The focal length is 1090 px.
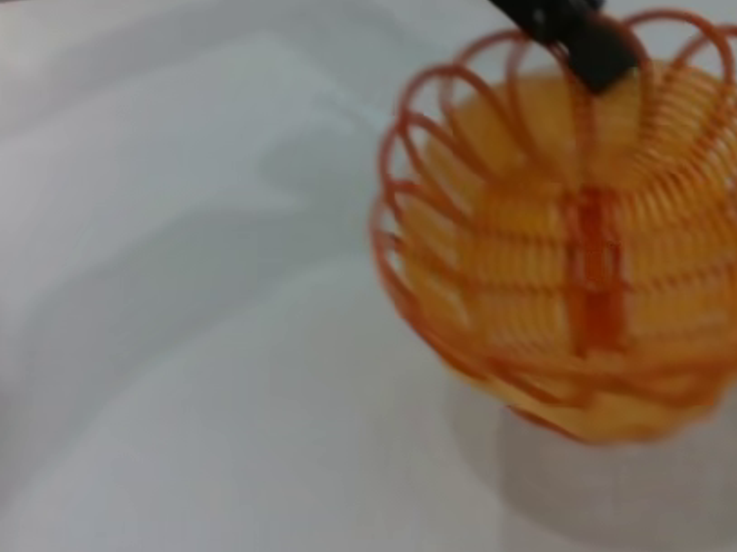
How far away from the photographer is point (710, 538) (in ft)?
1.050

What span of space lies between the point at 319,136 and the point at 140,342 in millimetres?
160

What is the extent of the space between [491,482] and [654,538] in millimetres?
51

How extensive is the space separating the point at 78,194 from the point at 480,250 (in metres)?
0.213

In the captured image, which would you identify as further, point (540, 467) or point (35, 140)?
point (35, 140)

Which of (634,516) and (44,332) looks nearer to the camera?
(634,516)

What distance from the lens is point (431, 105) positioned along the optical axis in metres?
0.537

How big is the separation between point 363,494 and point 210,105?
0.915ft

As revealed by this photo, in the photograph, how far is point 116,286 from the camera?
44.0 centimetres

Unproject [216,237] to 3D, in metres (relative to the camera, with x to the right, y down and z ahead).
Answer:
(-0.064, -0.016, 0.463)

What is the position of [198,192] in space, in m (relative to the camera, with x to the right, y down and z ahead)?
(-0.077, -0.038, 0.492)

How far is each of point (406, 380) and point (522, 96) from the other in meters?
0.111

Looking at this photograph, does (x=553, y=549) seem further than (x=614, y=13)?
No

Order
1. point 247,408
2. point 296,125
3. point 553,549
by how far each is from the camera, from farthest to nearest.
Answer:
point 296,125, point 247,408, point 553,549

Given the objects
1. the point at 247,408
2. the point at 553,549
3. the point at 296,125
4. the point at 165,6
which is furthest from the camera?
the point at 165,6

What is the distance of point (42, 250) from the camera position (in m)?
0.464

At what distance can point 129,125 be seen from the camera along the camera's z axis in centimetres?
54.8

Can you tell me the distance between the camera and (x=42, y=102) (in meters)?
0.577

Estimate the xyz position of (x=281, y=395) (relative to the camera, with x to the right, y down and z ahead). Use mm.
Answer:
(-30, 42, 381)

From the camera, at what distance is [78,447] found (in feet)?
1.207

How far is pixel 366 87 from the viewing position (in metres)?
0.562

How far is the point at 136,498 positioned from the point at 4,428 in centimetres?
6.3

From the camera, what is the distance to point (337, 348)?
1.307 ft
